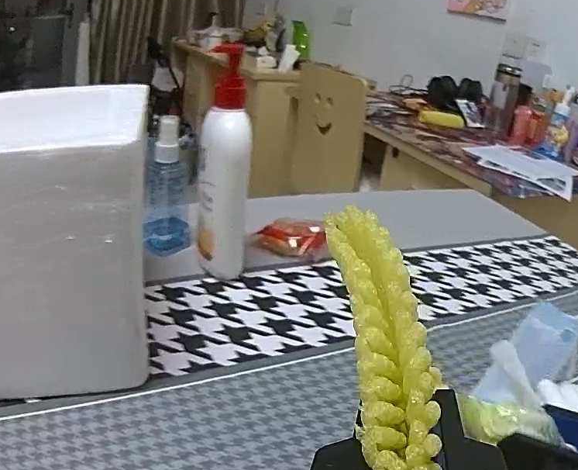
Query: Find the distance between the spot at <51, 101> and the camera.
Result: 0.343 m
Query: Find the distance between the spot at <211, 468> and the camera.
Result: 0.242 m
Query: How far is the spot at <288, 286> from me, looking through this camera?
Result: 0.424 m
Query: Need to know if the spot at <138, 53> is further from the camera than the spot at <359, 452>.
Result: yes
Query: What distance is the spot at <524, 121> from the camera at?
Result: 1.168 m
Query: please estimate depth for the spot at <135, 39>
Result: 3.328 m
